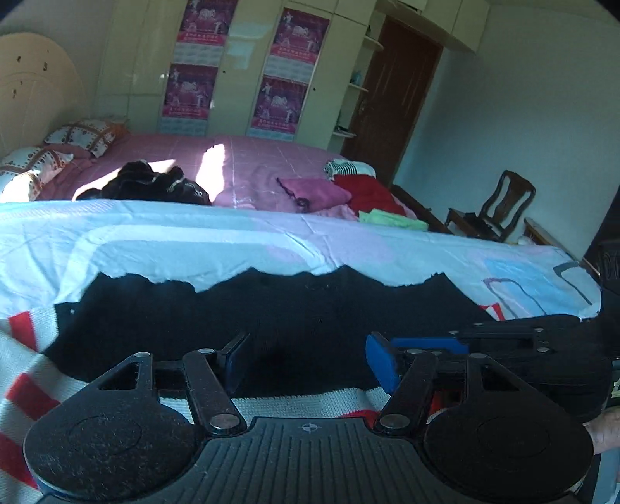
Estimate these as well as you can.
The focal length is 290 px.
Q1. Tell me the distance between the camera and the wooden chair located at (500, 209). I need it in mm.
A1. 2032

Q2. Okay, pixel (114, 270) versus the dark crumpled garment located at (147, 186): which one's closer to the camera?
A2. pixel (114, 270)

Q3. Report the depth value at the pale patterned sheet located at (233, 240). I need it in mm.
A3. 274

Q4. whats closer to the camera pixel (460, 176) or pixel (245, 405)
A4. pixel (245, 405)

Q5. Which is closer to where the photo was taken from, pixel (273, 338) or pixel (430, 300)?
A5. pixel (273, 338)

Q6. The wooden chair located at (500, 209) to the dark crumpled garment located at (147, 186), how far, in mm?
A6. 2444

Q7. Please verify whether the lens is less than 100 mm from pixel (395, 299).
A7. No

Q8. What's the distance from my viewpoint to pixel (217, 167), in mm?
A8. 1133

